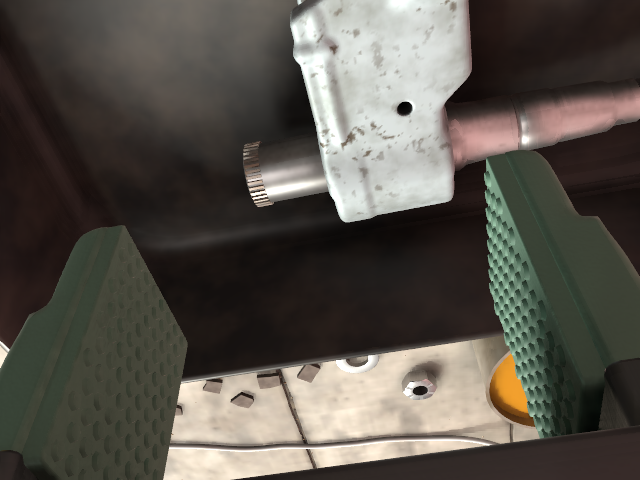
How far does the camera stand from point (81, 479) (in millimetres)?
92

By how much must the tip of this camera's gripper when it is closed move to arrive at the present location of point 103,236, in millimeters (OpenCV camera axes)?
(-42, -5, -11)

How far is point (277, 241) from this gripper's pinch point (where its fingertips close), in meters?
0.140

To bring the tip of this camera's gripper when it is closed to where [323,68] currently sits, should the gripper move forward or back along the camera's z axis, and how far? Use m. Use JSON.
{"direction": "forward", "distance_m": 0.046}

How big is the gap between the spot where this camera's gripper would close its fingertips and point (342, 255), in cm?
12.7

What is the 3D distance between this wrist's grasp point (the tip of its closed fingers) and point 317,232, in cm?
13.7

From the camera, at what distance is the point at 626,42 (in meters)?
0.223

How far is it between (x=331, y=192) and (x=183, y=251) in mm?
98

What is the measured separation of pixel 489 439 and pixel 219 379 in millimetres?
177

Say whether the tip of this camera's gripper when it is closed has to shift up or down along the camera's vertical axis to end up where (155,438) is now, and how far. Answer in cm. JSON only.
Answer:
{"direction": "down", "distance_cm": 3.4}

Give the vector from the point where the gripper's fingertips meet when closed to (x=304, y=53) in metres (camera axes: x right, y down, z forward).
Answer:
(-0.004, -0.057, 0.042)

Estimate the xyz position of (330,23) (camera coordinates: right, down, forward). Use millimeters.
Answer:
(3, -60, 170)

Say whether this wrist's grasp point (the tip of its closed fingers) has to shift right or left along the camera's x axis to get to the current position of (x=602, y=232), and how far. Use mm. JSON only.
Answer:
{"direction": "right", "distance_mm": 43}

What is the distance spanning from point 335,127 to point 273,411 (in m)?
0.228

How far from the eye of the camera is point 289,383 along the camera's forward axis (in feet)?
1.159

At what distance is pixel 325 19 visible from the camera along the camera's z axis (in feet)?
0.554

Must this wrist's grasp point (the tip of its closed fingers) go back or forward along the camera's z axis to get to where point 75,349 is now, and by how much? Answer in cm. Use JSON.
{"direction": "back", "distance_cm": 3.3}

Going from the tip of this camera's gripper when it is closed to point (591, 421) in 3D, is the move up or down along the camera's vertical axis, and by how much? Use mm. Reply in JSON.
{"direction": "down", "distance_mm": 20}

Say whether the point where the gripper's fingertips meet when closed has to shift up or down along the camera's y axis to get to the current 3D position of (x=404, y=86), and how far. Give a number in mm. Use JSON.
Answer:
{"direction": "up", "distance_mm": 50}

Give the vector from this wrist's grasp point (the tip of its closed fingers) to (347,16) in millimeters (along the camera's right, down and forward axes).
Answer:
(8, -66, 37)
